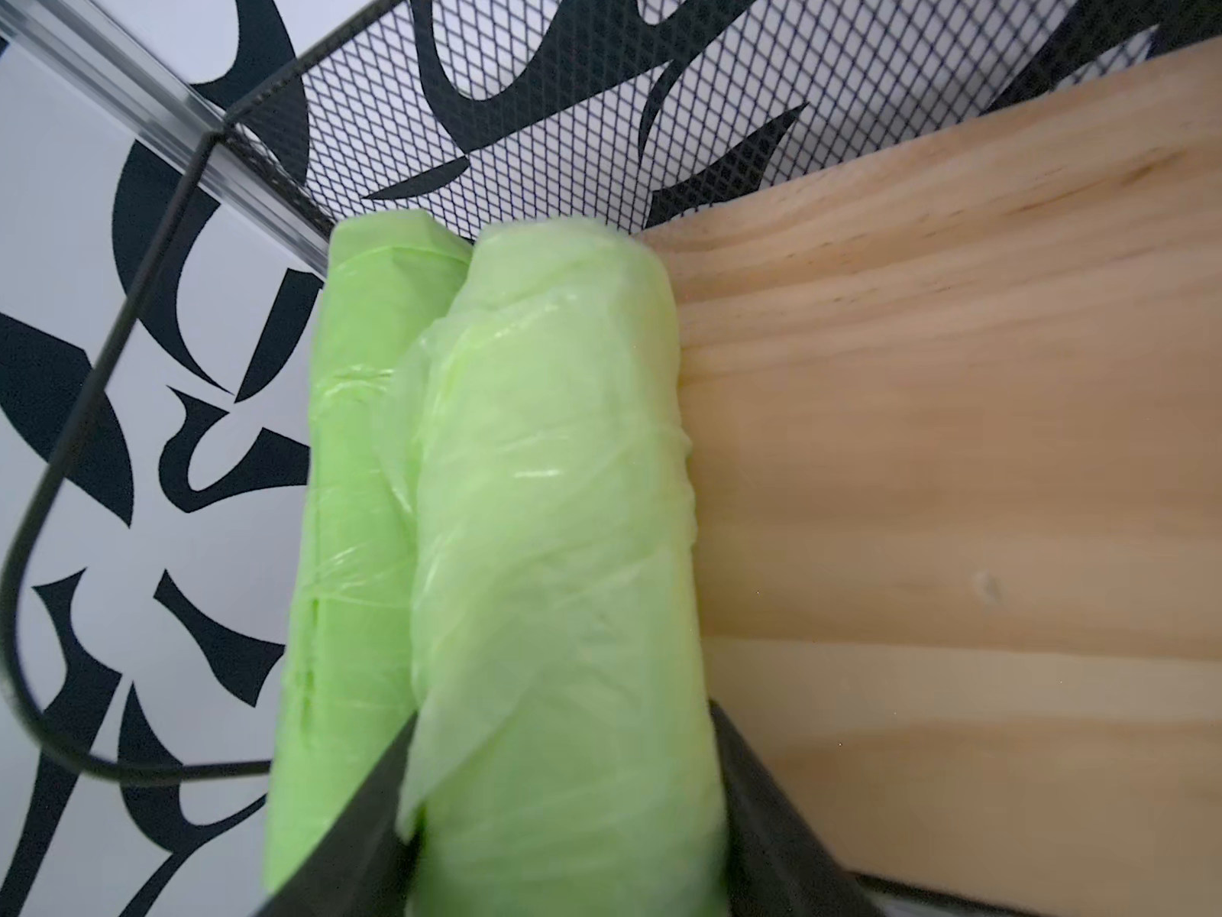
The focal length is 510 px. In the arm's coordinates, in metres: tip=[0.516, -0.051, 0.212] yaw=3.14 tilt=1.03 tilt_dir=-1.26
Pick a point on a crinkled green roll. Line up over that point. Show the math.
Crinkled green roll: at (398, 262)
Where the gripper would land: (557, 731)
Offset right in the picture ≈ -0.038 m
Offset up in the picture ≈ 0.109 m
Picture right, in the arm's axes = (cos(yaw), sin(yaw)) = (cos(3.14), sin(3.14)) = (-1.000, 0.002)
Picture up, in the arm's axes = (-sin(yaw), cos(yaw)) = (-0.002, -1.000)
Move = offset right · picture right + offset up · picture up = -0.038 · (-1.000, 0.002) + 0.109 · (-0.002, -1.000) = (0.038, -0.109) m
Target = tip + move = (0.516, -0.051) + (0.038, -0.109) = (0.554, -0.160) m
Distance to move = √(0.038² + (-0.109)²) = 0.115 m
Lined up before the move (within 0.02 m)? 0.115 ≥ 0.02, so no
